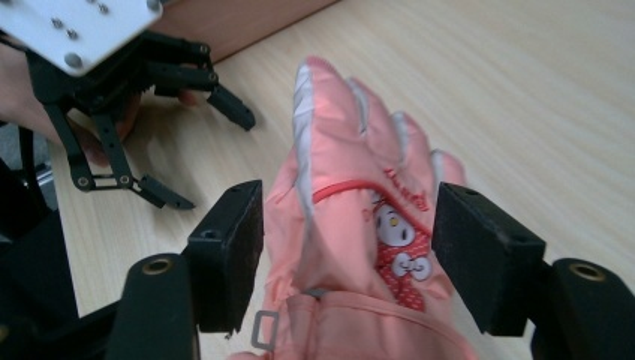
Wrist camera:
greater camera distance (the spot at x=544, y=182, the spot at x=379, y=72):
The spot at x=379, y=72
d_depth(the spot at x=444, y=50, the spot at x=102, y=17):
12.3 centimeters
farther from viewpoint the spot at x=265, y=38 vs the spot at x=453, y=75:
The spot at x=265, y=38
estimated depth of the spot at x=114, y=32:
17.2 centimeters
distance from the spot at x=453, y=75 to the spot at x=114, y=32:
24.6 centimeters
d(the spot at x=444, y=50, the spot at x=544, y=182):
14.4 centimeters
